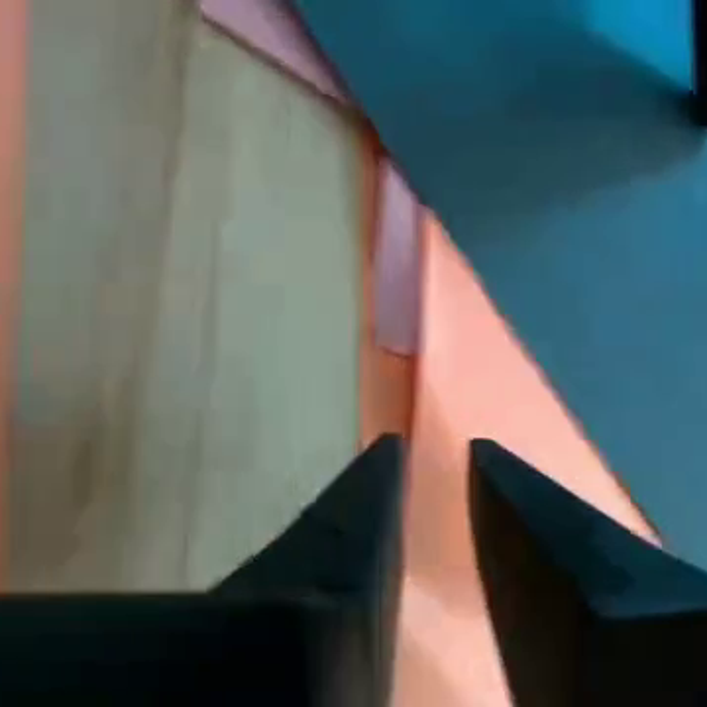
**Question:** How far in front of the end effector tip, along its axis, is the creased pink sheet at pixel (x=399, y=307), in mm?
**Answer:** roughly 38 mm

